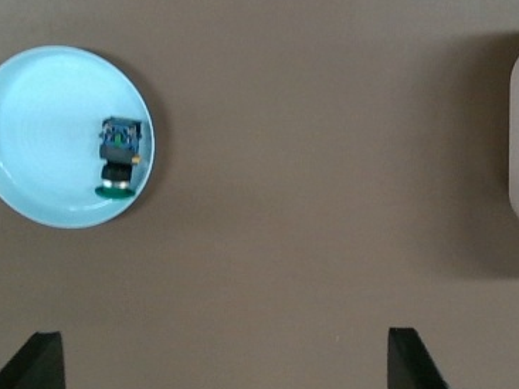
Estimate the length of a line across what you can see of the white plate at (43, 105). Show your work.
Physical size ≈ 18.5 cm
Edges: (63, 47), (63, 227)
Size in pixels = 227 - 47 = 180 px
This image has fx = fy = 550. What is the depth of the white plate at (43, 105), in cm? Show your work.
Depth = focal length * physical size / size in pixels = 550 * 18.5 / 180 = 56.5 cm
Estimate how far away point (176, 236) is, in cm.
58.2
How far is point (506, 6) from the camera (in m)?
0.52
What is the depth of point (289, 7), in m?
0.53
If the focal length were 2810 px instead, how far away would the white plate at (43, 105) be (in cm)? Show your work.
Depth = focal length * physical size / size in pixels = 2810 * 18.5 / 180 = 288.8 cm
